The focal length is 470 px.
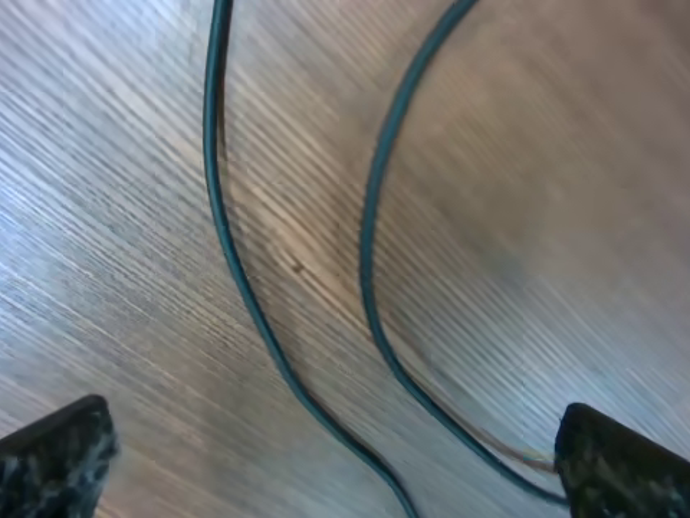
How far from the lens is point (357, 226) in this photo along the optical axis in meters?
0.16

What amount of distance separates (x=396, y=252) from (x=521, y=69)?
0.233 ft

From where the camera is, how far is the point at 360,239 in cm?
16.0

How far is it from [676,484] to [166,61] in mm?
154

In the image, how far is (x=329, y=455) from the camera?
18.5cm

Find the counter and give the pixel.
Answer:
(23, 216)

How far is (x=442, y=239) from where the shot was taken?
16.3 centimetres

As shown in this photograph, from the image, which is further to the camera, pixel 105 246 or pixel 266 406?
pixel 266 406

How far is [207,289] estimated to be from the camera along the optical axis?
6.31 inches

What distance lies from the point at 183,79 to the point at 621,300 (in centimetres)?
17.3

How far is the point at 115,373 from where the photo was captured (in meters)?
0.17

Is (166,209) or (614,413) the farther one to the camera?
(614,413)

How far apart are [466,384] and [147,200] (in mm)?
133

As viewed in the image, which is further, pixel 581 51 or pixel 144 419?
pixel 144 419

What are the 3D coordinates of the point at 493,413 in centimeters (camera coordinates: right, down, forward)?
(5.9, 6.2, 18.6)

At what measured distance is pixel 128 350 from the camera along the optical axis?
0.539ft

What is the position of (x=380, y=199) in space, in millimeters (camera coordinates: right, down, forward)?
(12, -20, 157)

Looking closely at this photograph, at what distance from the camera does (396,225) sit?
0.16m
